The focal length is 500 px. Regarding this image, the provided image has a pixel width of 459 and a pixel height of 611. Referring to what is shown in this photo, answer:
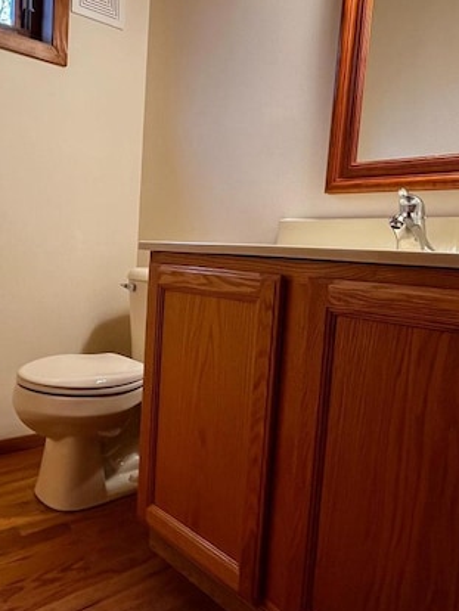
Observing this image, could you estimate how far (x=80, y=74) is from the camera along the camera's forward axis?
188 cm

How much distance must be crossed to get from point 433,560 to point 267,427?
315mm

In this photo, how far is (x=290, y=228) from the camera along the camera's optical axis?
5.19 ft

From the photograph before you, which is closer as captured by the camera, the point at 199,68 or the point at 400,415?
the point at 400,415

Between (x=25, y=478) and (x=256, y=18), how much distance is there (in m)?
1.76

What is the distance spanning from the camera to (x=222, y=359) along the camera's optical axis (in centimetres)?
101

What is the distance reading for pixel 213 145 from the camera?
1837mm

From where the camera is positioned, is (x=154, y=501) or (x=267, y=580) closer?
(x=267, y=580)

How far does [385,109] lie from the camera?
1.41m

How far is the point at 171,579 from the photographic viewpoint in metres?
1.23

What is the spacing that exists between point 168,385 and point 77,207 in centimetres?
110

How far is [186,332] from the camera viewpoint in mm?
1087

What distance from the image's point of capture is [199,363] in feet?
3.48

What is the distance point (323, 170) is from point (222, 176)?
415 mm

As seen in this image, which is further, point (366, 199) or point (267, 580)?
point (366, 199)

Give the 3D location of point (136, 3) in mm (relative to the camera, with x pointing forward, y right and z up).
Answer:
(2014, -396, 1244)

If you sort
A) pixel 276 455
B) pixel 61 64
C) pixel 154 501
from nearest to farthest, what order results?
pixel 276 455
pixel 154 501
pixel 61 64

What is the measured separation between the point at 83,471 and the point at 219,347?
78cm

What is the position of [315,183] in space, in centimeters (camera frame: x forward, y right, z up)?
(156, 25, 37)

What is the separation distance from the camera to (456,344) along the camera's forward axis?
717mm

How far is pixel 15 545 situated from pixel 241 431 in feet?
2.55

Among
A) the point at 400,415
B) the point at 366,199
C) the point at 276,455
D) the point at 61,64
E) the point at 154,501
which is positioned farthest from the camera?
the point at 61,64

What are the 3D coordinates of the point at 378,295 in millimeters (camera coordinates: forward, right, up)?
(788, 217, 15)
